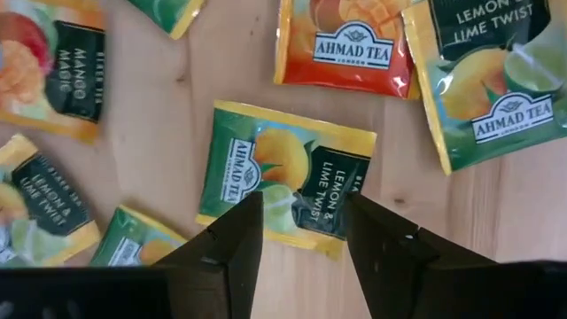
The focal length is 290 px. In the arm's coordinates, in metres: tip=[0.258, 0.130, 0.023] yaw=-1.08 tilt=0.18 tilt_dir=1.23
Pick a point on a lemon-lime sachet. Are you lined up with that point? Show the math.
Lemon-lime sachet: pixel (285, 180)
Going straight down, the gripper lands at: (312, 182)
Gap right in the picture ≈ -0.013 m
Gap up in the picture ≈ 0.000 m
Picture right, in the arm's axes = (cos(yaw), sin(yaw)) = (cos(-1.08), sin(-1.08)) = (0.471, -0.882)
Picture up, in the arm's axes = (-sin(yaw), cos(yaw)) = (0.882, 0.471)
Move = gap right × picture right + gap up × picture up = -0.013 × (0.471, -0.882) + 0.000 × (0.882, 0.471) = (-0.006, 0.011) m
New position = tip + move = (0.258, 0.130) + (-0.006, 0.011) = (0.252, 0.141) m
Length of the move = √((-0.006)² + 0.011²) = 0.013 m
Lined up (within 0.02 m)? 0.013 < 0.02, so yes
